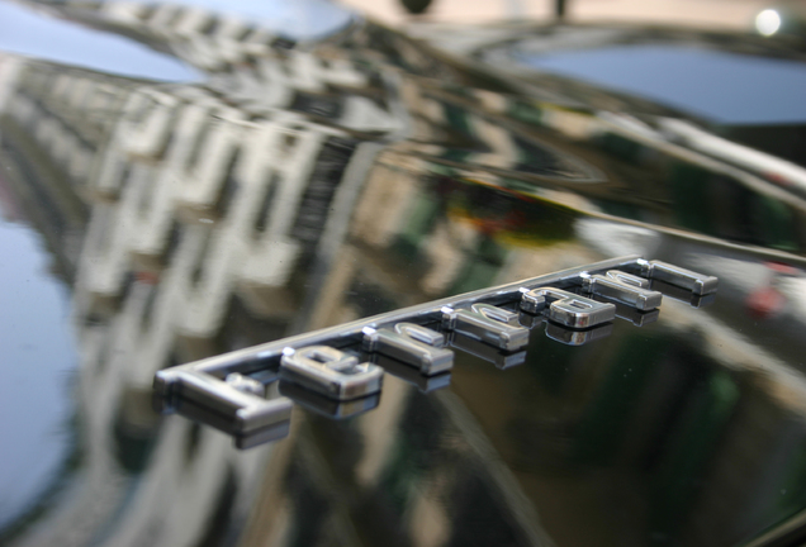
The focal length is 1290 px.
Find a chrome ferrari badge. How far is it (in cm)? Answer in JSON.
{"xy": [417, 345], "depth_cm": 29.4}
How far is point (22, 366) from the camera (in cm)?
26.9
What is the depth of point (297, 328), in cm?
30.0
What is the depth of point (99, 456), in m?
0.246
